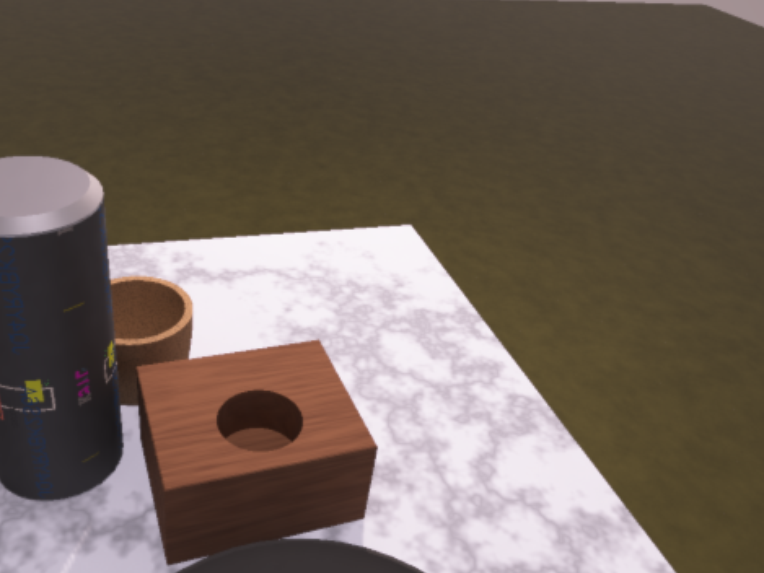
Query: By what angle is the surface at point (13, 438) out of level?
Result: 90 degrees
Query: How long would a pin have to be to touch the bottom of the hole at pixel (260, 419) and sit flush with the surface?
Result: 22 mm
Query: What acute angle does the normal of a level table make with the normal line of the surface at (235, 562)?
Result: 36 degrees
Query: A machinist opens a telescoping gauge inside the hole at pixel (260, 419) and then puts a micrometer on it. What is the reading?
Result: 35 mm
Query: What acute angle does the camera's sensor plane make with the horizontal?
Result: 57 degrees
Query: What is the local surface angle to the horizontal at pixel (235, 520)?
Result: 90 degrees
